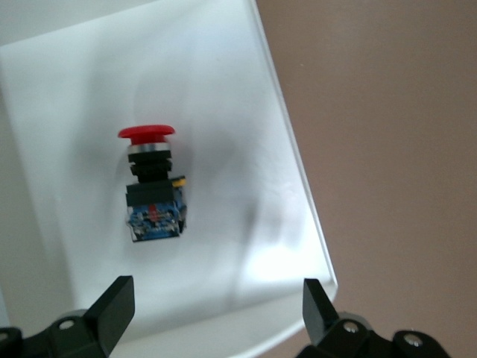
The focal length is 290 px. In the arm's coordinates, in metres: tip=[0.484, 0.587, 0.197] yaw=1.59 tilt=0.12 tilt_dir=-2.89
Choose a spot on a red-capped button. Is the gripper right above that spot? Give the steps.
Red-capped button: pixel (141, 134)
Where the gripper would land: (228, 256)
Offset right in the picture ≈ -0.056 m
Offset up in the picture ≈ 0.092 m
Picture right, in the arm's axes = (cos(yaw), sin(yaw)) = (cos(1.59), sin(1.59)) = (-0.019, 1.000)
Picture up, in the arm's axes = (-sin(yaw), cos(yaw)) = (-1.000, -0.019)
Move = offset right × picture right + offset up × picture up = -0.056 × (-0.019, 1.000) + 0.092 × (-1.000, -0.019) = (-0.091, -0.058) m
Goal = tip + move = (0.484, 0.587) + (-0.091, -0.058) = (0.393, 0.529) m
Length of the move = √((-0.091)² + (-0.058)²) = 0.108 m
Lined up (within 0.02 m)? 0.108 ≥ 0.02, so no
